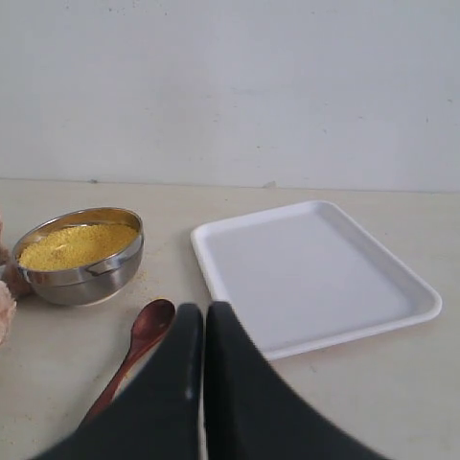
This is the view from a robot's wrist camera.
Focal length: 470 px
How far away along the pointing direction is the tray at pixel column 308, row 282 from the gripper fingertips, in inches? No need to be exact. About 13in, forward only.
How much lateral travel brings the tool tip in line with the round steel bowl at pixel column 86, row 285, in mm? That's 114mm to the left.
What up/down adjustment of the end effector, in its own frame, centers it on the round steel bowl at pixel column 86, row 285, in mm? It's 158mm down in the gripper's frame.
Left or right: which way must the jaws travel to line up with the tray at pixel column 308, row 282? Right for the tray at pixel column 308, row 282.
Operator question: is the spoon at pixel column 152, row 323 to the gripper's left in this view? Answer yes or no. Yes.
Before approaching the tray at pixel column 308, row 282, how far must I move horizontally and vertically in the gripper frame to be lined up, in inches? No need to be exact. The gripper should go 4in to the right and 7in down.
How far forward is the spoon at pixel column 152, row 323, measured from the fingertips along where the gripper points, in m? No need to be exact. Something like 0.29m.
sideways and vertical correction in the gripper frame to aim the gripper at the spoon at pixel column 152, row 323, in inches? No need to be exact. Move 2in to the left and 8in down.
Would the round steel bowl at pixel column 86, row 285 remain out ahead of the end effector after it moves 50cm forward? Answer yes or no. No.
